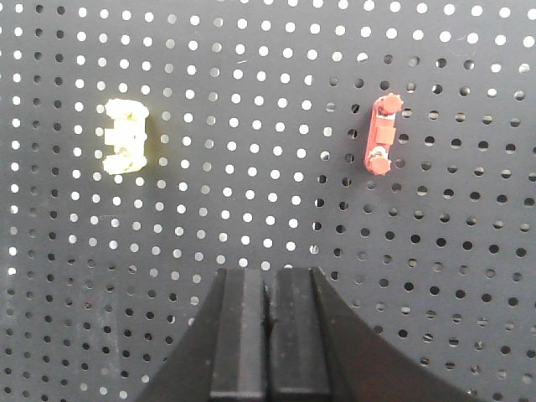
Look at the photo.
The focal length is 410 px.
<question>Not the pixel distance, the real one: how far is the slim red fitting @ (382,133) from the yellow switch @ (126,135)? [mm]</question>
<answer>164 millimeters</answer>
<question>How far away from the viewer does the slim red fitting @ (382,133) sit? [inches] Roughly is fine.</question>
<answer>10 inches</answer>
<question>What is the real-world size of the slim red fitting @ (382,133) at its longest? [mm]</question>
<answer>49 millimeters</answer>
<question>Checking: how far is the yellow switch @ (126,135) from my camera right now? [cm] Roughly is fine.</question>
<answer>27 centimeters</answer>
